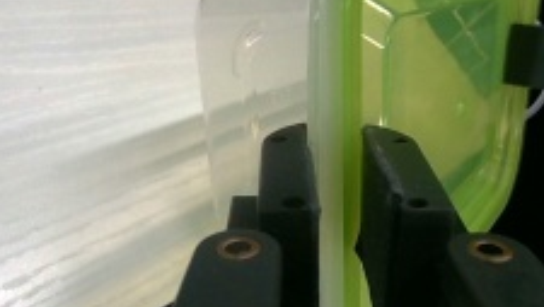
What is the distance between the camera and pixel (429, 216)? 8.0 cm
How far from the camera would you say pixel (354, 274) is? 12.1 cm
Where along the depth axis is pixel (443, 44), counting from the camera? 19.7 cm
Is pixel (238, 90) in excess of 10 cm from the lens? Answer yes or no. yes
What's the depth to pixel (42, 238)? 32.1 cm
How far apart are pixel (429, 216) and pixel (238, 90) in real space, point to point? 11.5 cm
